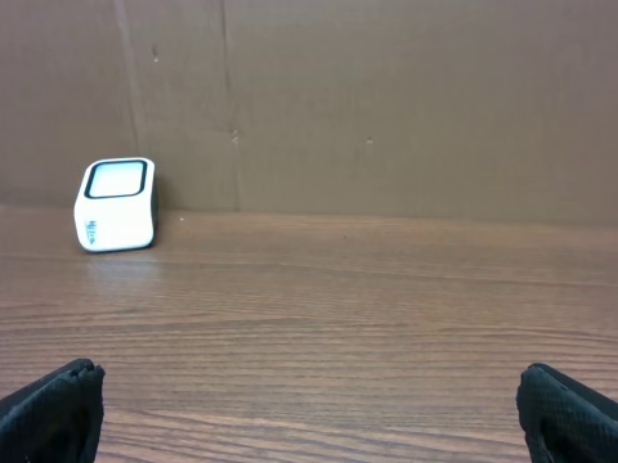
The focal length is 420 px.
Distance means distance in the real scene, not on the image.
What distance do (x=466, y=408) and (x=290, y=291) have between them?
0.210 m

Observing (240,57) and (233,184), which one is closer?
(240,57)

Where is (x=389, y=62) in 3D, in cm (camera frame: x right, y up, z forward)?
(10.3, 21.7, 53.0)

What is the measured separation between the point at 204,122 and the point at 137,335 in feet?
1.065

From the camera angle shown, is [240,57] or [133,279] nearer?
[133,279]

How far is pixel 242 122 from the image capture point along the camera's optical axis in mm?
590

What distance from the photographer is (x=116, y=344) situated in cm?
38.0

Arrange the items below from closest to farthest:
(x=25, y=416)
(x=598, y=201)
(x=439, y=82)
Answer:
(x=25, y=416) < (x=439, y=82) < (x=598, y=201)

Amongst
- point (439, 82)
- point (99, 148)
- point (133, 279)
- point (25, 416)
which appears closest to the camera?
point (25, 416)

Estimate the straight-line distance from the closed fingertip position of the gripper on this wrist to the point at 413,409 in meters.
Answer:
0.249

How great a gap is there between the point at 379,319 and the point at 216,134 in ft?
1.180

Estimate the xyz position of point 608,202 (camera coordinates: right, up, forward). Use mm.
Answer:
(423, 41, 575)

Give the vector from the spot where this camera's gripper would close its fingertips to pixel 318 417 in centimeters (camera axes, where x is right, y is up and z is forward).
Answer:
(0.5, -10.2, 21.1)

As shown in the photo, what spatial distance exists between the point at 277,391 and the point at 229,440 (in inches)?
2.08

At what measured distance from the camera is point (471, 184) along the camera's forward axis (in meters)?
0.588

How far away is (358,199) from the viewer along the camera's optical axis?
620 millimetres

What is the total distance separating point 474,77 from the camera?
0.525m

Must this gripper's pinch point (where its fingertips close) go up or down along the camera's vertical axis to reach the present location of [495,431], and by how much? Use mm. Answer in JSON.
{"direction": "down", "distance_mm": 108}

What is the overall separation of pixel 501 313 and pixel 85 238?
0.482 metres

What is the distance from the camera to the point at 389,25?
511 millimetres

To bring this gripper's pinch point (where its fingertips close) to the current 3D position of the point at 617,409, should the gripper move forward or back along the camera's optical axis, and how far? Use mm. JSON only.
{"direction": "back", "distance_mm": 28}

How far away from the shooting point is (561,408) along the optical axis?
77 mm

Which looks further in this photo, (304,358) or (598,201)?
(598,201)

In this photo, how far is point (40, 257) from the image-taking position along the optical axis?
0.523 meters

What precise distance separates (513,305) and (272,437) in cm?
27.9

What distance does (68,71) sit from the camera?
0.589 metres

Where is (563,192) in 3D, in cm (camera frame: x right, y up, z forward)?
(35.9, 5.5, 57.7)
